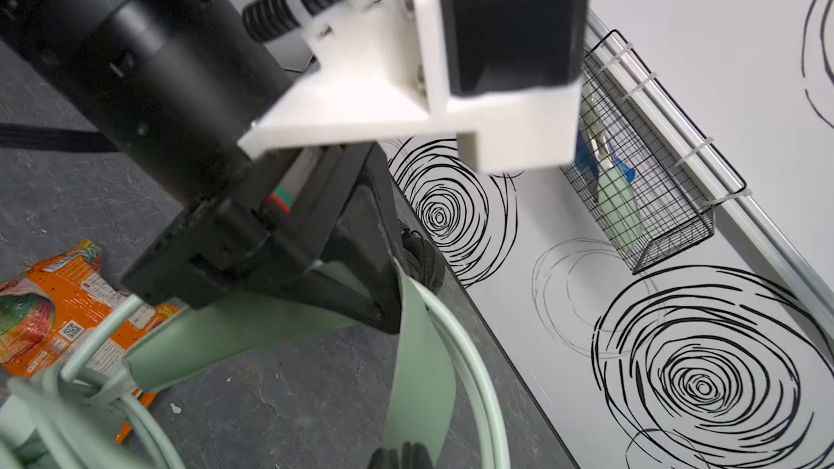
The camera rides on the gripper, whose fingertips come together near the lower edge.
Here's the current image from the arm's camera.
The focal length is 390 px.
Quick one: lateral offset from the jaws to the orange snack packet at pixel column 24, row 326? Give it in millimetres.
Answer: left by 280
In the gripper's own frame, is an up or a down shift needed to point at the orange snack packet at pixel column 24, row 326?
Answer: down
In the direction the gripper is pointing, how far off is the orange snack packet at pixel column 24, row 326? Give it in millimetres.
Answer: 176
